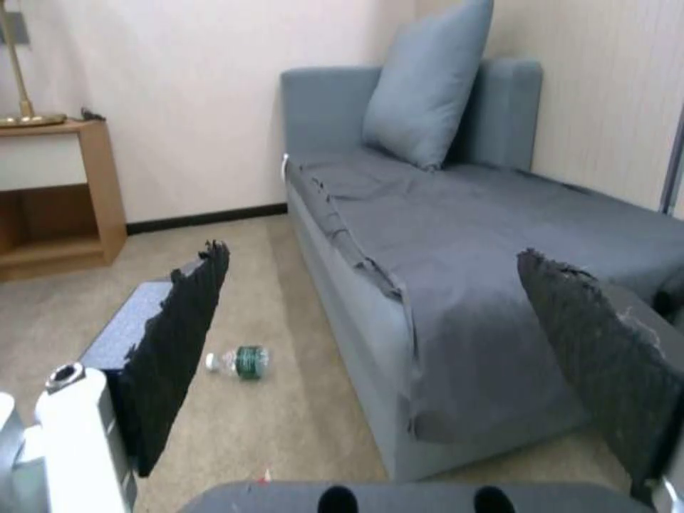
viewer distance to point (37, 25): 1470 mm.
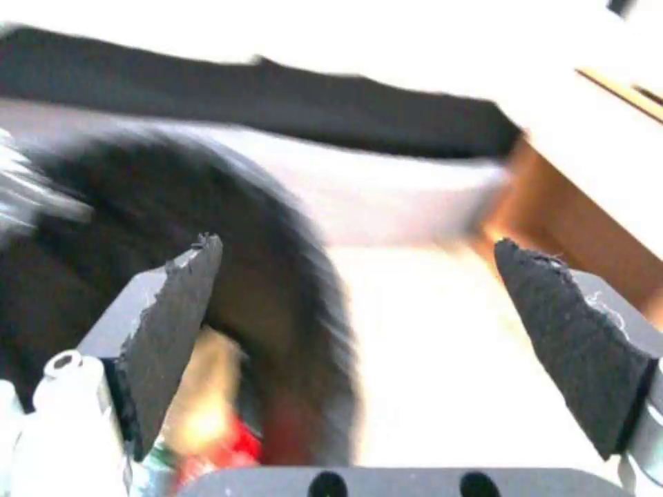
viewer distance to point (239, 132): 620 mm.
